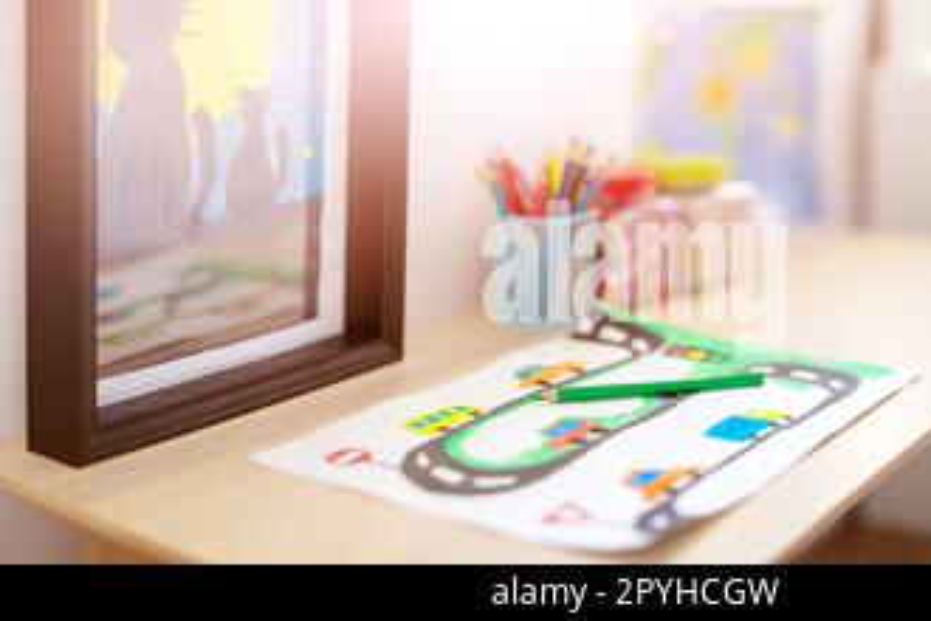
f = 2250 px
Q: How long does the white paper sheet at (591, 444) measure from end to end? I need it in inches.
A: 17.9
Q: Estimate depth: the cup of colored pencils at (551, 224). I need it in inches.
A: 72.5
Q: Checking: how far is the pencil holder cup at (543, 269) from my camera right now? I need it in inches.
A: 72.7
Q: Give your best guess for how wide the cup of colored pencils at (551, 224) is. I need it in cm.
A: 8.8
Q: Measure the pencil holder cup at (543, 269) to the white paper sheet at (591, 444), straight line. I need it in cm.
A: 31.2
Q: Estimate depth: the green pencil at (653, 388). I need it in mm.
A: 1674
